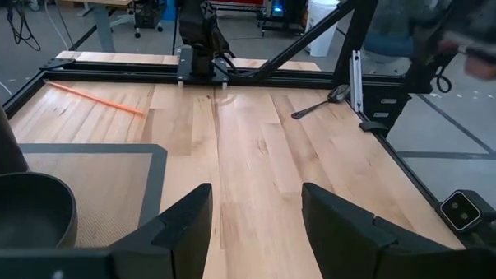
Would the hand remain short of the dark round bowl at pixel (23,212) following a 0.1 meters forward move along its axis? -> yes
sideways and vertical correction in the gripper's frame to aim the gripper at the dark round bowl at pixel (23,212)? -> Shift 261 millimeters to the left and 120 millimeters down.
